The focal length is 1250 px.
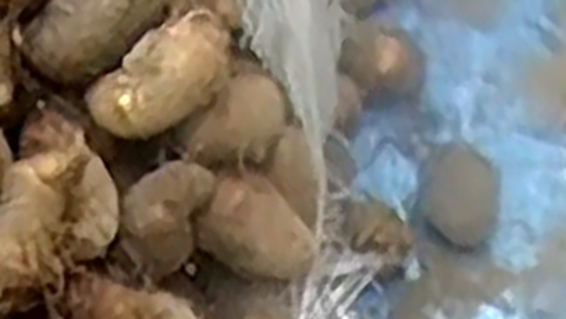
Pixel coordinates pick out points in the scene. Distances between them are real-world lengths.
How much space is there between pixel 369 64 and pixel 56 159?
0.933ft

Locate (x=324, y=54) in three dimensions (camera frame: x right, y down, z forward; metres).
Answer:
(0.018, -0.047, 0.571)

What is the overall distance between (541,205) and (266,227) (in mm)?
221

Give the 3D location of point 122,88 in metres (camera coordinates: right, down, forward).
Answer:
(-0.061, -0.027, 0.471)

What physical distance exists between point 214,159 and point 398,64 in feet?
0.729

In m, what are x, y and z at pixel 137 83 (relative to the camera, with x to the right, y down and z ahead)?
(-0.055, -0.028, 0.467)

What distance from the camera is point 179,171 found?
0.477 m

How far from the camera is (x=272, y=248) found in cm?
49.7

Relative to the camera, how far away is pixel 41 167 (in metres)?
0.436

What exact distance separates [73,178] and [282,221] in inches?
3.95

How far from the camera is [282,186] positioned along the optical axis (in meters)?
0.516

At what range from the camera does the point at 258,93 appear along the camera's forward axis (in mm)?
490

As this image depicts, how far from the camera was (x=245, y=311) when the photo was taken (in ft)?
1.661

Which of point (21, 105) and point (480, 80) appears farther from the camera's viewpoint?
point (480, 80)

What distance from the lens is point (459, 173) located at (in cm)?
65.9

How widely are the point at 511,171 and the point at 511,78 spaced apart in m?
0.063

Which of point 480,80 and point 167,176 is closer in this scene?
point 167,176

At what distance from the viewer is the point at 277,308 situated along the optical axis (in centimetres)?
50.7

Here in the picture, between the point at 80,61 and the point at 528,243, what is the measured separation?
282mm

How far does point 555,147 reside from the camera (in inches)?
27.15
